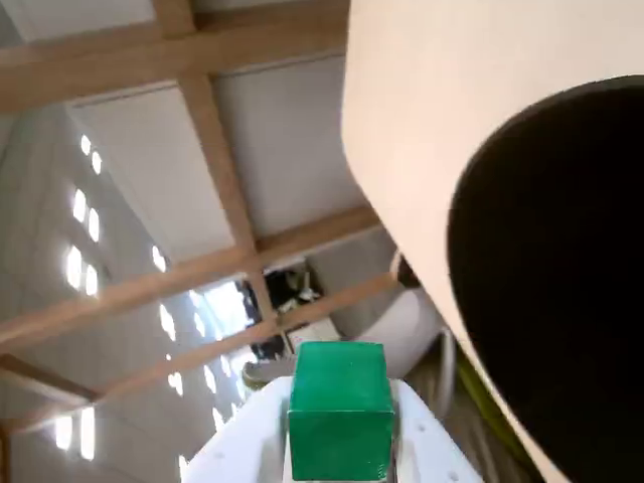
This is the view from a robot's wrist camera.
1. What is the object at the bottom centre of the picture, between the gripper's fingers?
It is a green block.
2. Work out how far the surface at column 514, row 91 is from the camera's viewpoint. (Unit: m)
around 0.205 m
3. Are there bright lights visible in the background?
Yes, there are.
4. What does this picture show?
A gripper holds a green block near a large dark round object on a pale surface, with wooden beams and rows of bright lights in the background.
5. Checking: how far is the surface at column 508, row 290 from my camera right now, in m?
around 0.155 m
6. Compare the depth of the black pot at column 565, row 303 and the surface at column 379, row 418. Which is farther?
the black pot at column 565, row 303
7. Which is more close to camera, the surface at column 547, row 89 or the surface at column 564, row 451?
the surface at column 564, row 451
